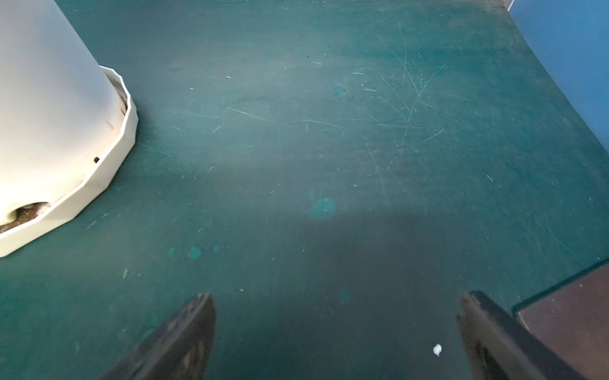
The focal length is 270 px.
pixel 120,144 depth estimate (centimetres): 21.3
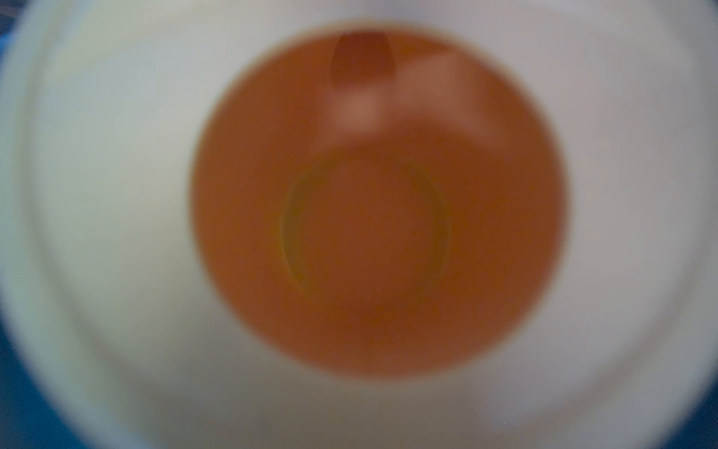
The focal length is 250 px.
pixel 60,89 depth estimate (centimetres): 7.4
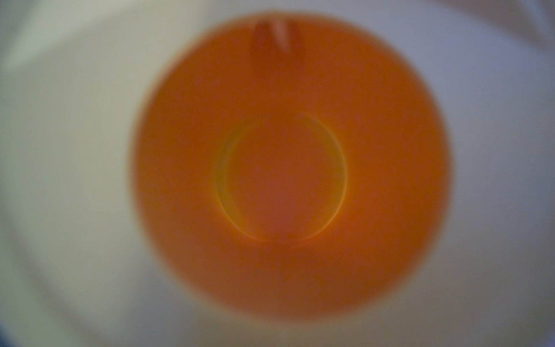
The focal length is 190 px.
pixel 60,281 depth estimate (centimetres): 5.0
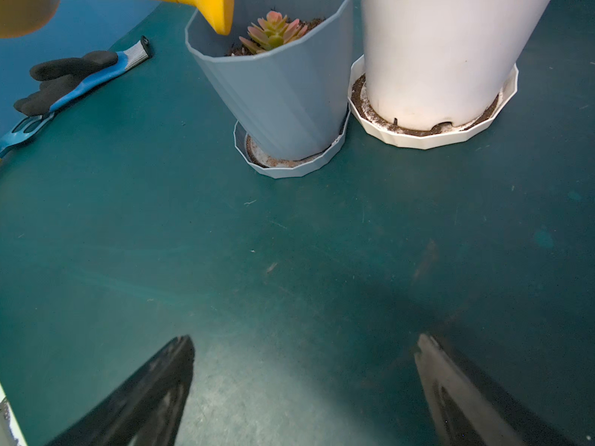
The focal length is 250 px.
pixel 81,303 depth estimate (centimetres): 27.3
